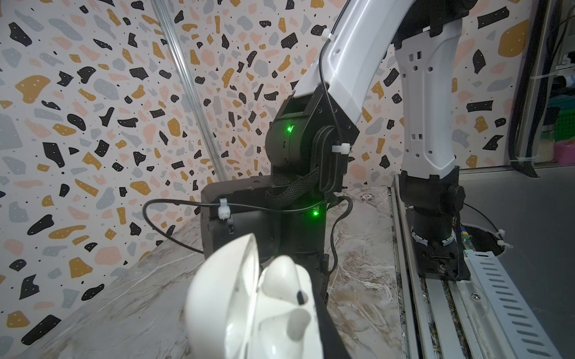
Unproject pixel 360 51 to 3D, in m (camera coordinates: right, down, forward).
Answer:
(0.071, -0.117, 0.184)

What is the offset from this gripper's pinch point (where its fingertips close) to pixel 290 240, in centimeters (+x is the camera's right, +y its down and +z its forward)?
(0.7, -0.6, 9.5)

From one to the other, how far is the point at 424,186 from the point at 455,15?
0.212 m

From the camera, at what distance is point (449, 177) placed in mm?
321

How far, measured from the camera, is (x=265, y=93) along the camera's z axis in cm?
76.2

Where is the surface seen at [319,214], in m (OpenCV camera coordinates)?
(0.035, 0.023, 0.191)

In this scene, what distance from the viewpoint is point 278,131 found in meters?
0.200

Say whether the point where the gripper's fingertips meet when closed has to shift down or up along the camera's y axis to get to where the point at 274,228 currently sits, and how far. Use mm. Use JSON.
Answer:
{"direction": "up", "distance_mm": 19}

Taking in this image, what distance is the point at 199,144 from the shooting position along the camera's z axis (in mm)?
879

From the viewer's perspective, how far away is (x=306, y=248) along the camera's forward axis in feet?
0.638

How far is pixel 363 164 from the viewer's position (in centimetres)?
72.5

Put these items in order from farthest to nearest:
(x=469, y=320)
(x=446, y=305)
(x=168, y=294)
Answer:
(x=168, y=294) > (x=446, y=305) > (x=469, y=320)

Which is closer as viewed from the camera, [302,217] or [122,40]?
[302,217]

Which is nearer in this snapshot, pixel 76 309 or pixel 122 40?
pixel 76 309

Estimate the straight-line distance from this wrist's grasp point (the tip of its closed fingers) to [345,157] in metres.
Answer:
0.124

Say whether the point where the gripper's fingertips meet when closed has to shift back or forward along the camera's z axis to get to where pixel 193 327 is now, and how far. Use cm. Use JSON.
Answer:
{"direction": "back", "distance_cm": 3.9}

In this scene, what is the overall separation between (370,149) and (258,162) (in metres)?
0.454

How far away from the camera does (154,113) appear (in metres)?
0.715

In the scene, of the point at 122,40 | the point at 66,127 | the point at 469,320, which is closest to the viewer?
the point at 469,320

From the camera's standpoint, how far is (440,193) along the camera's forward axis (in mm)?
321

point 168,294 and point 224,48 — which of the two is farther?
point 224,48

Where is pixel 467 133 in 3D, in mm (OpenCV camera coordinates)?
(525, -149, 574)

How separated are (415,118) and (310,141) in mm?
225

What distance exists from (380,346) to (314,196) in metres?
0.237

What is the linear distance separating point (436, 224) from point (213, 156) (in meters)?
0.853

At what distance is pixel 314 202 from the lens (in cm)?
18.6

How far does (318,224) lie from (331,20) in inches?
26.13
